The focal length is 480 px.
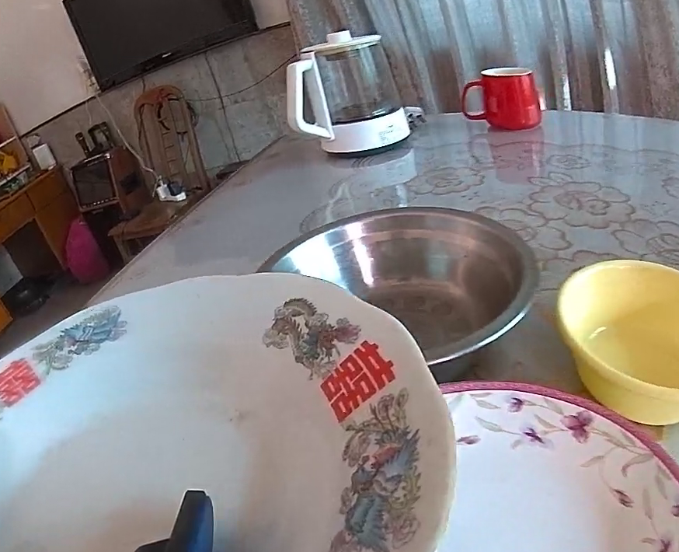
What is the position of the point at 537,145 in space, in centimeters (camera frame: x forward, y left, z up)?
(58.9, -26.7, 18.3)

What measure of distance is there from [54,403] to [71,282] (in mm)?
2998

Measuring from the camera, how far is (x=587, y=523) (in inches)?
5.97

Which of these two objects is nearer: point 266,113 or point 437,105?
point 437,105

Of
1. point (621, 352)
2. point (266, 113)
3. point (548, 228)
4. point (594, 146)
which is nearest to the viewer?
point (621, 352)

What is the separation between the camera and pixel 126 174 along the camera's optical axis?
235.7 cm

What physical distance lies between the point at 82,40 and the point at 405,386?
2.675 meters

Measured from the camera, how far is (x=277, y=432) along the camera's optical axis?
0.136 m

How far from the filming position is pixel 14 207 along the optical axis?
7.547 feet

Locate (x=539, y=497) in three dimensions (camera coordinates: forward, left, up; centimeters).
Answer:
(16.8, -8.5, -8.4)

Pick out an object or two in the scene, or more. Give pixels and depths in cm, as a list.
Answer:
- dragon plate (158, 458): 14.5 cm
- floral plate (586, 520): 15.3 cm

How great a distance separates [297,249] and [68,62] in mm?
2615

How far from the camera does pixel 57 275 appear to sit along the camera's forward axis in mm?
2716

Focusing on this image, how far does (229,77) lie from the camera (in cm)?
205.9

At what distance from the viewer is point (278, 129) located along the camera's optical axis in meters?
2.137

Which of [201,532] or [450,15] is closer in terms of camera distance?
[201,532]

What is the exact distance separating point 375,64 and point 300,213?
0.265 metres

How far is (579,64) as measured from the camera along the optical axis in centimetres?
150.1
